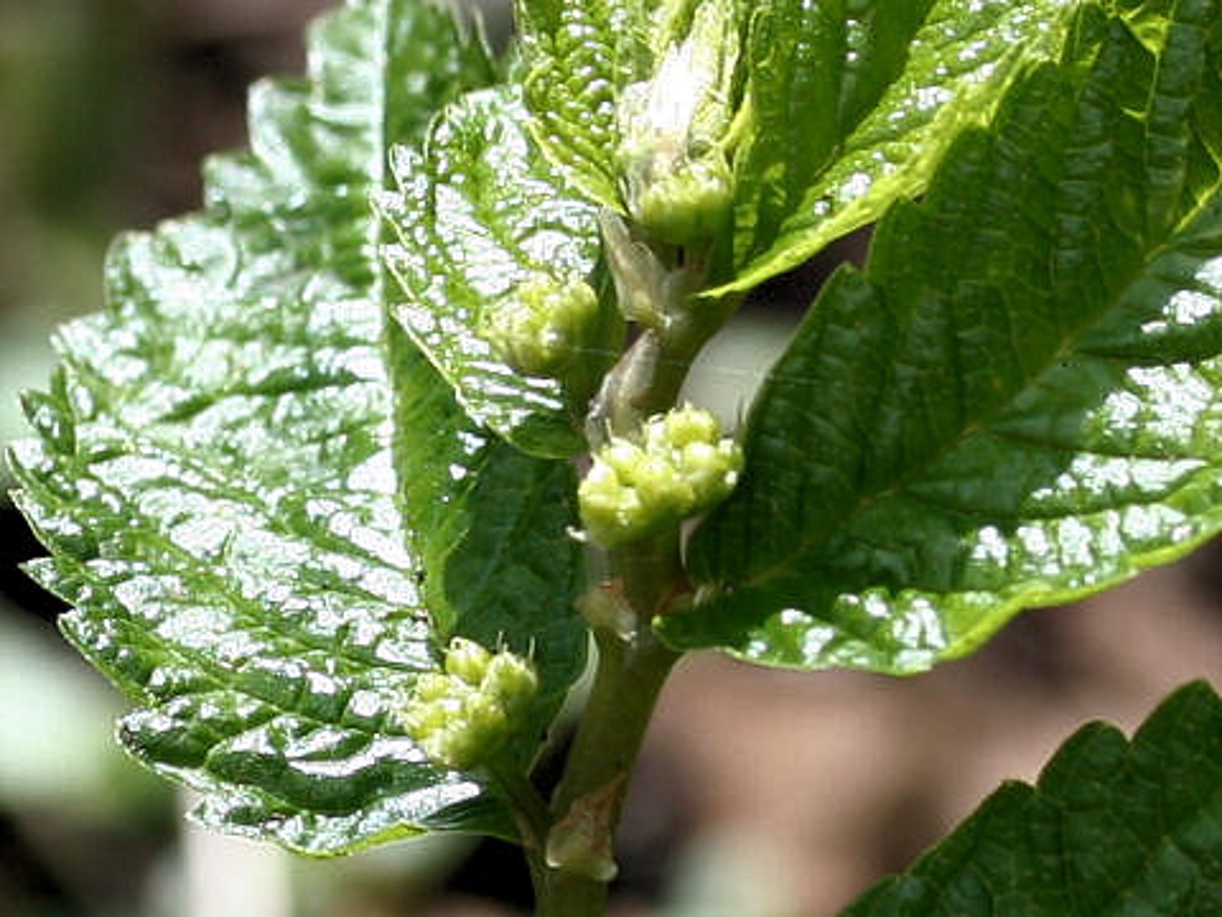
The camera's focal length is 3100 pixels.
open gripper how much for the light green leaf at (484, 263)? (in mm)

11 millimeters.

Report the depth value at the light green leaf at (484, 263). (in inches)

6.8 inches.

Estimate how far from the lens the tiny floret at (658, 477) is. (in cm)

15.7 centimeters.

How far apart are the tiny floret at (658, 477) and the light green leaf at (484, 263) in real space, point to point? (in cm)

2.2 centimeters.

